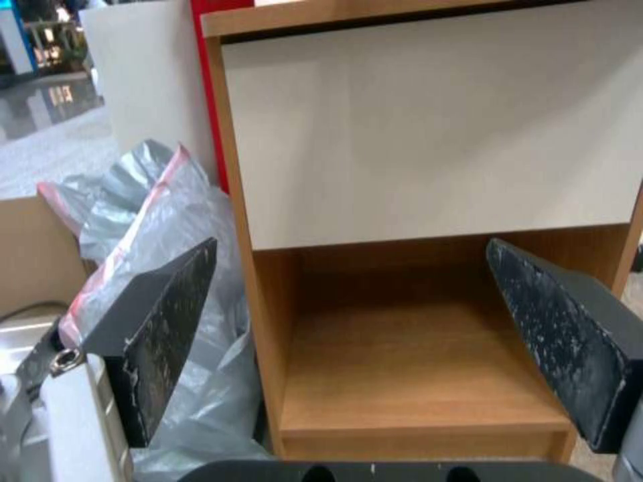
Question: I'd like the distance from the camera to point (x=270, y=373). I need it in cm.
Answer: 39.7 centimetres

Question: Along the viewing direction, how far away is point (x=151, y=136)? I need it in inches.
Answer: 34.2 inches

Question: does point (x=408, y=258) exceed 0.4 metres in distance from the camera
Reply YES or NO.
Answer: YES

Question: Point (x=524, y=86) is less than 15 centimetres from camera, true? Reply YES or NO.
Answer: NO

